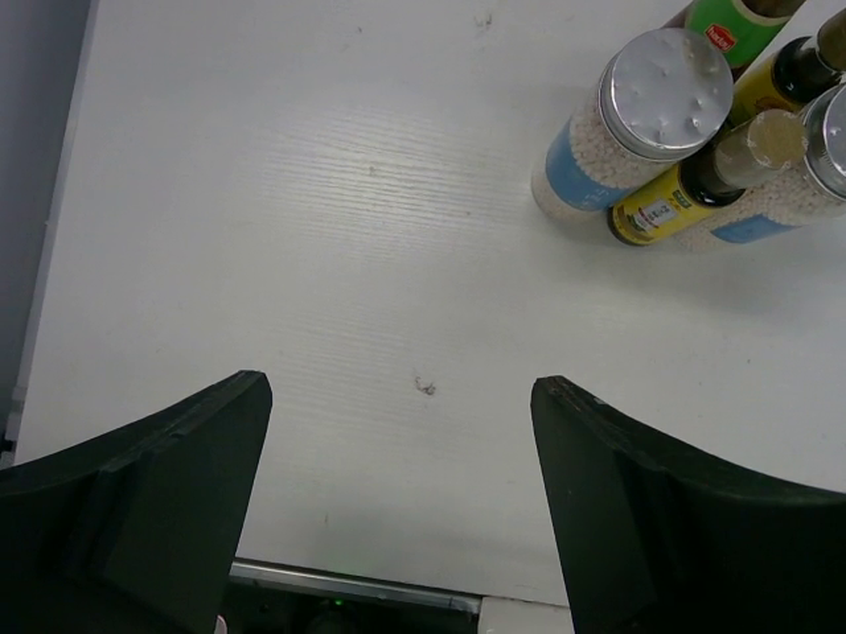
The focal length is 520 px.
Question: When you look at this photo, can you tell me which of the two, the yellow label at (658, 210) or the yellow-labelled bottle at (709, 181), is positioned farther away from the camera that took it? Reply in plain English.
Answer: Of the yellow label at (658, 210) and the yellow-labelled bottle at (709, 181), the more remote from the camera is the yellow label.

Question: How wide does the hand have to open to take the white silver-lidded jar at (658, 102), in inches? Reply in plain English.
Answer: To fit around the white silver-lidded jar at (658, 102), the fingers should spread 1.9 inches.

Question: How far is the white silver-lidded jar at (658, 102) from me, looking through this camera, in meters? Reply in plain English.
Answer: The distance between the lens and the white silver-lidded jar at (658, 102) is 0.223 meters.

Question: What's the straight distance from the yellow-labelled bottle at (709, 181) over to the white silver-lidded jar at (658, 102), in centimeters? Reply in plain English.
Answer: The vector from the yellow-labelled bottle at (709, 181) to the white silver-lidded jar at (658, 102) has a length of 5.7 centimeters.

